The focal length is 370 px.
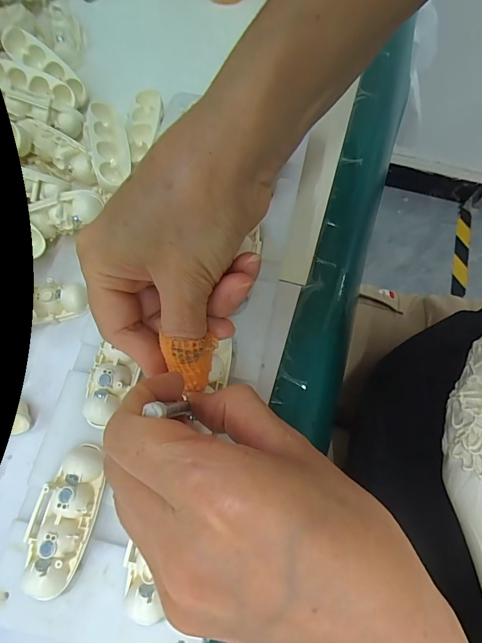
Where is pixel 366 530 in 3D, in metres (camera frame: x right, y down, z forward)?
(0.037, 0.062, 0.110)

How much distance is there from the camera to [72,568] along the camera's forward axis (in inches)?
6.66

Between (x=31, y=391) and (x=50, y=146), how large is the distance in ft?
0.519

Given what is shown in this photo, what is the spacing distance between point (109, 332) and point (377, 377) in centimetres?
25.5

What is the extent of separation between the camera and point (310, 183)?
254mm

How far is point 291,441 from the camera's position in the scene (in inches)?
5.41

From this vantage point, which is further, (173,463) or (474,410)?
(474,410)

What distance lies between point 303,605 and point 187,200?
0.128 meters

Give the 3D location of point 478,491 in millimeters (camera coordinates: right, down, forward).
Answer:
(119, 85, 186)

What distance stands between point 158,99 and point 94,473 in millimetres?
242

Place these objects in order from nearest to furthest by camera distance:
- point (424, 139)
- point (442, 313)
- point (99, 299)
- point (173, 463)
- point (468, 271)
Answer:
point (173, 463) → point (99, 299) → point (442, 313) → point (424, 139) → point (468, 271)

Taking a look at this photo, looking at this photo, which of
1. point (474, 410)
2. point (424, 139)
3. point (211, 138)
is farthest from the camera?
point (424, 139)

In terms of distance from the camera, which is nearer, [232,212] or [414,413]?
[232,212]

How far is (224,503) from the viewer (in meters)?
0.096

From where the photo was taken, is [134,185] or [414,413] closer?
[134,185]

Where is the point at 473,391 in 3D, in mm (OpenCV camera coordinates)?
(125, 38, 200)

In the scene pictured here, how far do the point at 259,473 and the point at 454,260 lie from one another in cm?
128.7

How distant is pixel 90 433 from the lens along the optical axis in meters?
0.189

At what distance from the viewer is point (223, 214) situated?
0.137 metres

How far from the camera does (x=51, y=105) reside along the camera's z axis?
0.247m

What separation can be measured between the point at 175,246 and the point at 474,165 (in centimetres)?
126.6

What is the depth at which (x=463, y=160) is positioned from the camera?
3.562 feet

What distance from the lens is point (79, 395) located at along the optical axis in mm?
197
